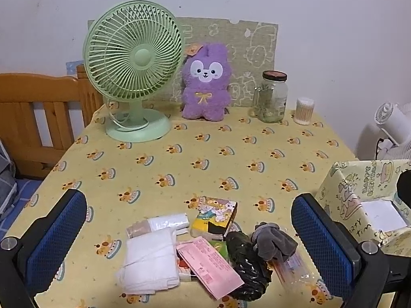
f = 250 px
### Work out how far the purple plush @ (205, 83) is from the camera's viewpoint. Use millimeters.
669

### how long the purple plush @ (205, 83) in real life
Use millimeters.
227

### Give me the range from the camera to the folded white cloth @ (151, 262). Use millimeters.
253

